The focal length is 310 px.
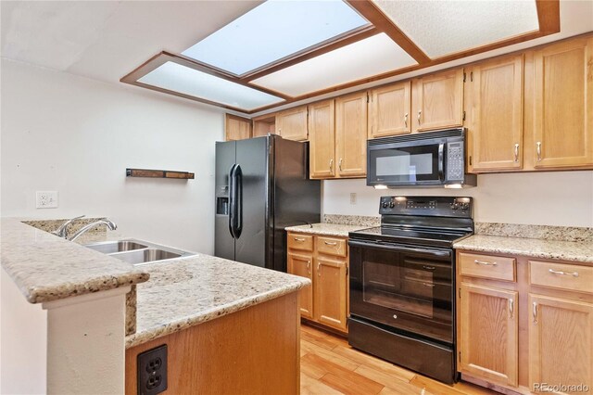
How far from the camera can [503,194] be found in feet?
7.57

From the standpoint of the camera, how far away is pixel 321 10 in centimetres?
160

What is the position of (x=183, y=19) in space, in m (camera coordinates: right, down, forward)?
(-0.61, -0.96, 1.66)

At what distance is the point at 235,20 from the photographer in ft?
5.64

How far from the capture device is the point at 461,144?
2205 mm

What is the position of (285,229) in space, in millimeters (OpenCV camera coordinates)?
(-101, 304, 2916)

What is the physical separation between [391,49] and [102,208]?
2579mm

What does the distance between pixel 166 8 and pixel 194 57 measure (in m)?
0.55

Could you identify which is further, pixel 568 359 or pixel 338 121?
pixel 338 121

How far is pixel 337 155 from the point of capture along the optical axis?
9.61 ft

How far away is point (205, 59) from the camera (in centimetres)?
217

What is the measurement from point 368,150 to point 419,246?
3.18ft

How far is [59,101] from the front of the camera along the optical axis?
2.38 metres

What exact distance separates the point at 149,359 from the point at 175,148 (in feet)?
8.92

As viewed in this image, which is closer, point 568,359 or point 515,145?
point 568,359

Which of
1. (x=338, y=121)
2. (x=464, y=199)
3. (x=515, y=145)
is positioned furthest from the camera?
(x=338, y=121)

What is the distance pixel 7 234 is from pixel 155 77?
1.93m

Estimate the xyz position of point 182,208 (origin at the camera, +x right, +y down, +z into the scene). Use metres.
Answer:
(-1.17, 0.11, 3.17)

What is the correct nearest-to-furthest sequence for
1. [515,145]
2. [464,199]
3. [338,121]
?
1. [515,145]
2. [464,199]
3. [338,121]

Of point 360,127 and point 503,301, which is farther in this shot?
point 360,127

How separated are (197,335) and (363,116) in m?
2.40

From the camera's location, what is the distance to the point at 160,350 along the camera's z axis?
71 cm

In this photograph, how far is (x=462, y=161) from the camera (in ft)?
7.22
